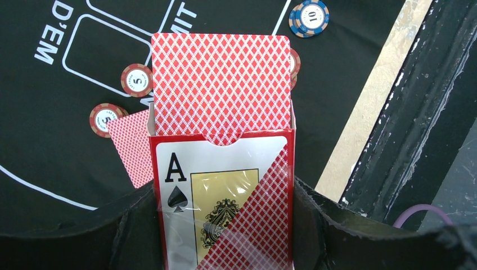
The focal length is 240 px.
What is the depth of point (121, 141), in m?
0.282
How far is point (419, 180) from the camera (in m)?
0.308
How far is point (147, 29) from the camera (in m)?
0.286
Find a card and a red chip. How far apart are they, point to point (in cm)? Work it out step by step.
Card: pixel (211, 174), depth ≈ 10.7 cm
Red chip: pixel (136, 76), depth ≈ 28.8 cm
Offset across the image ≈ 14.4 cm
Depth offset = 28.8 − 10.7 = 18.1 cm
Straight-line distance = √(offset across the image² + depth offset²) = √(14.4² + 18.1²) = 23.1 cm
